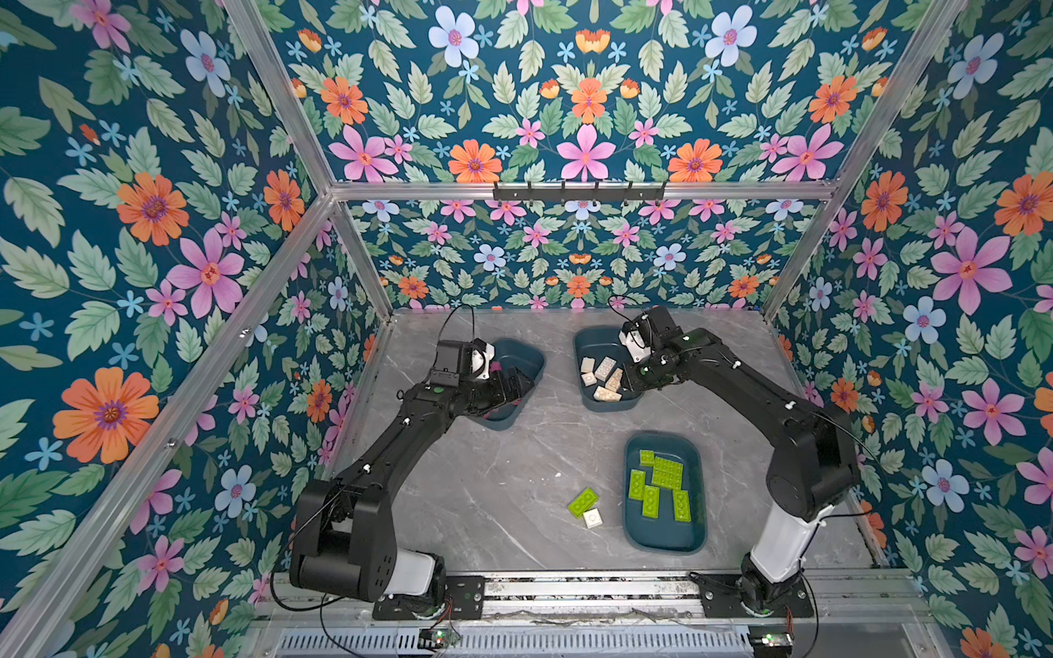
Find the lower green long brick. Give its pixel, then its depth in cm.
(588, 497), 87.0 cm
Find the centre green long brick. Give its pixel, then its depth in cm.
(638, 483), 88.4 cm
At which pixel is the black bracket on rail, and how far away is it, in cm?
(563, 195), 93.3 cm
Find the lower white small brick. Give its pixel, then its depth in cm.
(592, 518), 83.7 cm
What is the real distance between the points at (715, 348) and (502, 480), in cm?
54.7
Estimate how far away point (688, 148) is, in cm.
88.4
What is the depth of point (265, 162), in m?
0.76
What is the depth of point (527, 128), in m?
0.85
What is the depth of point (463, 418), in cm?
99.0
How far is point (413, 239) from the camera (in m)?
1.06
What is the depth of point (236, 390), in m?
0.71
